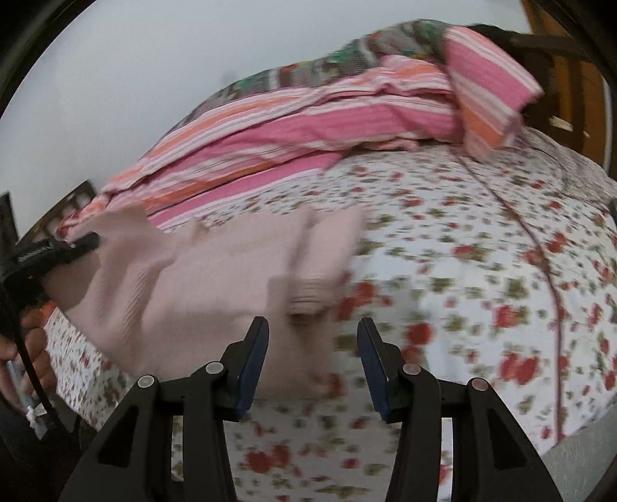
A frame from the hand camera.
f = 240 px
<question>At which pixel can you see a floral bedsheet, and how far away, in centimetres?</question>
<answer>x=482, y=270, 15.6 cm</answer>
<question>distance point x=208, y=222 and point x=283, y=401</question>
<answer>40.6 cm</answer>
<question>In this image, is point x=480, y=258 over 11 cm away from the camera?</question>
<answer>Yes</answer>
